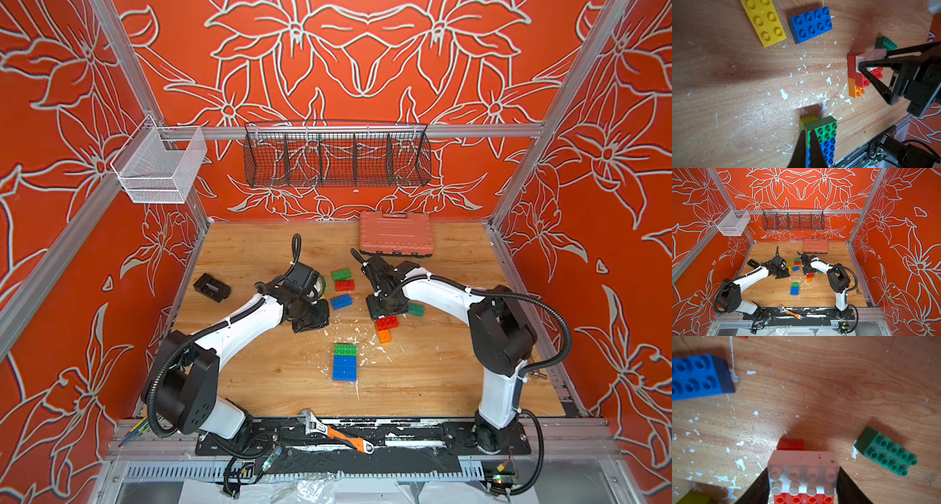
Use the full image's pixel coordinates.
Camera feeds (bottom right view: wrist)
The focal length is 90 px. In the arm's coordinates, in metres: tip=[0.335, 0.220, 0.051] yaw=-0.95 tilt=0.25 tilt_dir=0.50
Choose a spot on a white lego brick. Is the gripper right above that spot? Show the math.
White lego brick: pixel (803, 471)
Where the gripper would land: (804, 471)
Error right in the image ≈ -0.002 m
Error up in the image ≈ 0.010 m
Image right, in the arm's axes = (cos(yaw), sin(yaw)) = (cos(-0.95), sin(-0.95)) = (0.582, -0.813)
Image up, in the arm's axes = (-sin(yaw), cos(yaw)) = (0.813, 0.582)
Move = error right × image right + error up × image up = -0.002 × (0.582, -0.813) + 0.010 × (0.813, 0.582) = (0.007, 0.007) m
New position = tip + move = (0.335, 0.220) + (0.007, 0.007) = (0.342, 0.227) m
Distance to move = √(0.007² + 0.007²) = 0.010 m
Lined up (within 0.02 m)? 0.010 < 0.02, so yes
